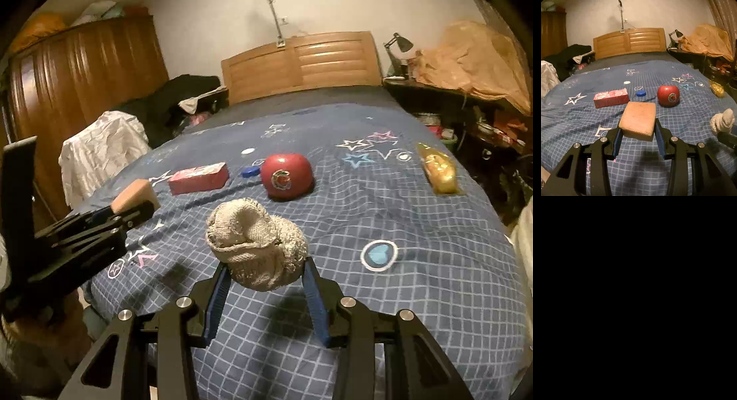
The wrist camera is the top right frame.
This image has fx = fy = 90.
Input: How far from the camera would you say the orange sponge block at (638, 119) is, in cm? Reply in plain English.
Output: The orange sponge block at (638, 119) lies at roughly 10.2 cm from the camera.
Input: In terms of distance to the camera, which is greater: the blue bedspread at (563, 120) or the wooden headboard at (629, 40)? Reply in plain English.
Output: Of the pair the blue bedspread at (563, 120) and the wooden headboard at (629, 40), the one farther out is the wooden headboard.
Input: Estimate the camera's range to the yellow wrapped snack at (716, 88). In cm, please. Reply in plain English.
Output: The distance from the camera to the yellow wrapped snack at (716, 88) is 29.6 cm.
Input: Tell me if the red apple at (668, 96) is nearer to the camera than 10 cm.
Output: nope
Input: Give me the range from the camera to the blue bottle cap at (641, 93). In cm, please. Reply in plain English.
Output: Along the camera's viewing axis, the blue bottle cap at (641, 93) is 36.9 cm out.
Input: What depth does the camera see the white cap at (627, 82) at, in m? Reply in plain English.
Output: In camera coordinates, the white cap at (627, 82) has a depth of 0.518 m.
